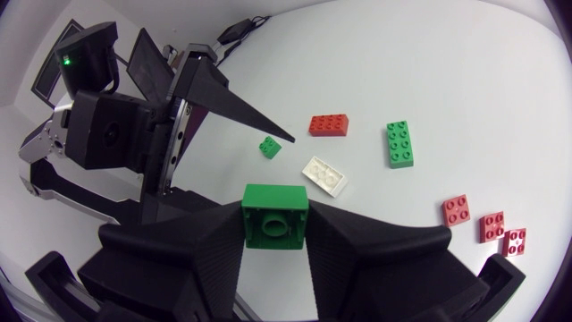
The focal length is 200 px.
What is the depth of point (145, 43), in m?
0.667
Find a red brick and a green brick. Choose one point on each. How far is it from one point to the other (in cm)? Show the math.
Red brick: pixel (330, 125), depth ≈ 31.7 cm
Green brick: pixel (274, 215), depth ≈ 9.8 cm
Offset across the image ≈ 11.1 cm
Depth offset = 31.7 − 9.8 = 21.9 cm
Straight-line distance = √(offset across the image² + depth offset²) = √(11.1² + 21.9²) = 24.6 cm
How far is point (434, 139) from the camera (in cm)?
22.2
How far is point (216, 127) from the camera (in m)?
0.587
